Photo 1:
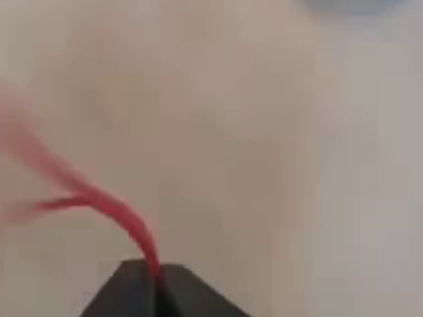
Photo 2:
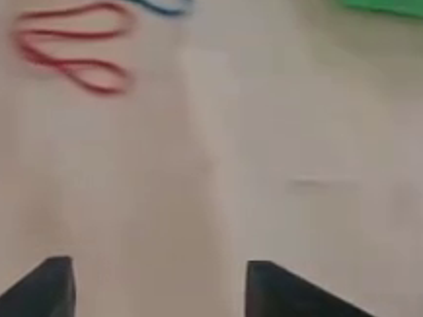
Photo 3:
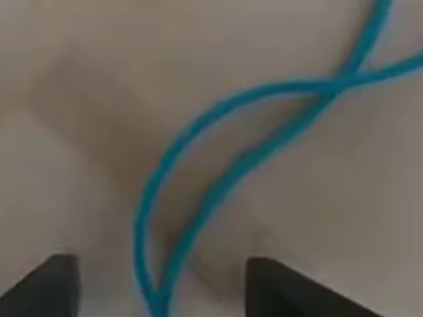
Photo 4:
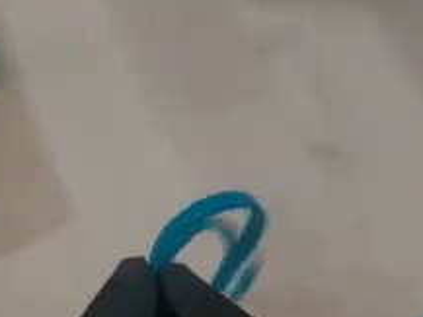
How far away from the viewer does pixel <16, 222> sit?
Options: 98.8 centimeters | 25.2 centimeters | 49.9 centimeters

25.2 centimeters

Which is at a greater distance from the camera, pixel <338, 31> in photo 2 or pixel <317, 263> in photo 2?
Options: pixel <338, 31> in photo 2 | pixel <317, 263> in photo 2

pixel <338, 31> in photo 2

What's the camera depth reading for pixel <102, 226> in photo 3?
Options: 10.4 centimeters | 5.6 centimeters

10.4 centimeters

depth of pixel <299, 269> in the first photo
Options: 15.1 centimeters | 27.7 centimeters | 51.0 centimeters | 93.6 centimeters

15.1 centimeters

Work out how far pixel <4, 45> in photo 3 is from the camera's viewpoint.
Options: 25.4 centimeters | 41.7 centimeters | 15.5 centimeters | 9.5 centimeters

9.5 centimeters

